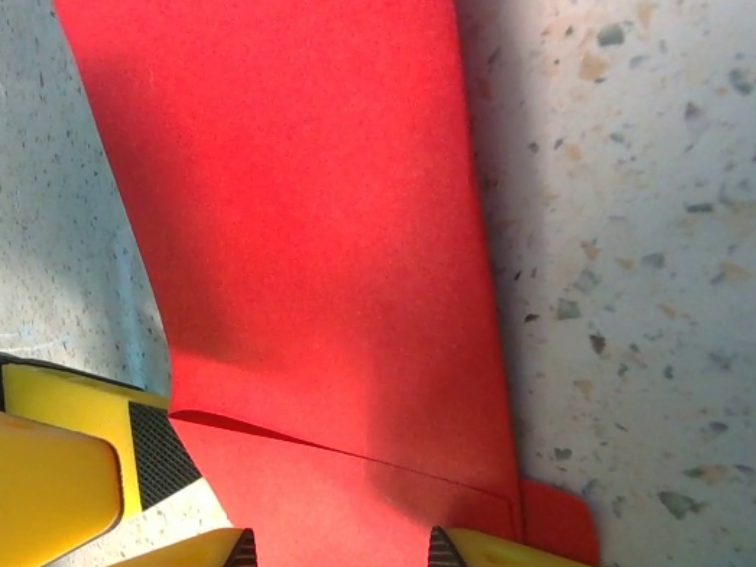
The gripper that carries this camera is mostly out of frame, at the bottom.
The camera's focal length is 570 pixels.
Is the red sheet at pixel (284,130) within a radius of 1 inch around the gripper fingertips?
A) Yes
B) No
B
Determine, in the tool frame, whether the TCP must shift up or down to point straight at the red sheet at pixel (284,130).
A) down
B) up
B
